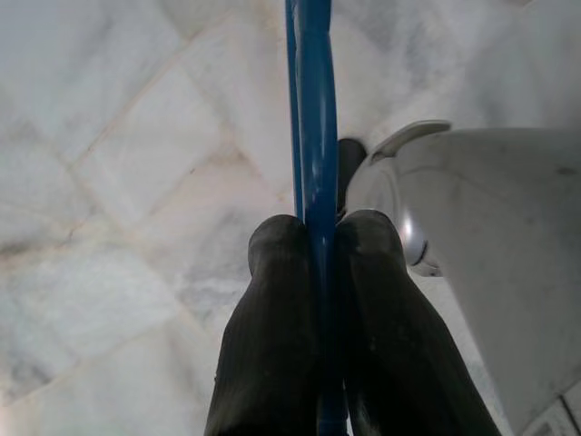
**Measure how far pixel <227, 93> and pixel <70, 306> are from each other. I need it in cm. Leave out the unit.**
46.3

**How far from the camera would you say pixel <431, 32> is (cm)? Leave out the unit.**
52.5

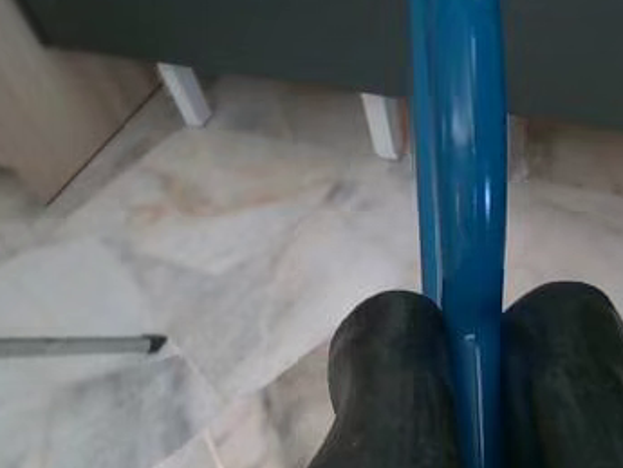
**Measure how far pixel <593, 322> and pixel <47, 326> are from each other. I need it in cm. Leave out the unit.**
110.6

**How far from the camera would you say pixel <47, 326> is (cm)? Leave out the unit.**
110.1

